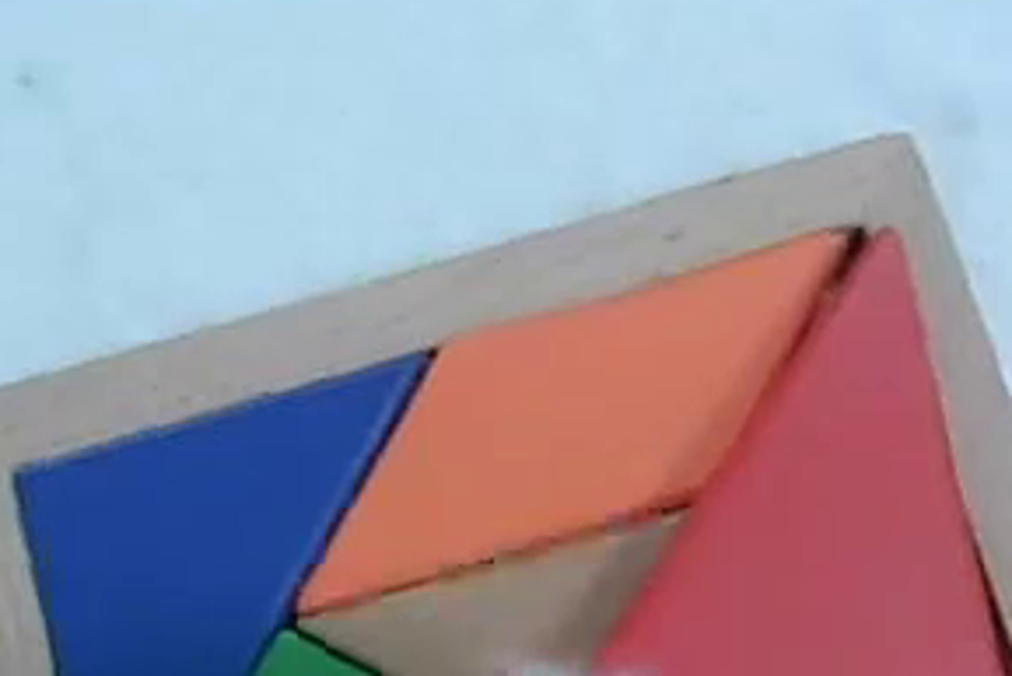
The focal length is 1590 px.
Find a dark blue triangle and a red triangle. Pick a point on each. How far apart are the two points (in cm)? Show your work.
Dark blue triangle: pixel (180, 537), depth ≈ 16.2 cm
Red triangle: pixel (810, 625), depth ≈ 16.1 cm
Difference across the image ≈ 6.5 cm
Depth difference = 16.2 - 16.1 = 0.1 cm
Straight-line distance = √(difference across the image² + depth difference²) = √(6.5² + 0.1²) = 6.5 cm
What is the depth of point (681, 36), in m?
0.180
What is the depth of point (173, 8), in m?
0.180
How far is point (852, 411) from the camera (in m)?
0.165
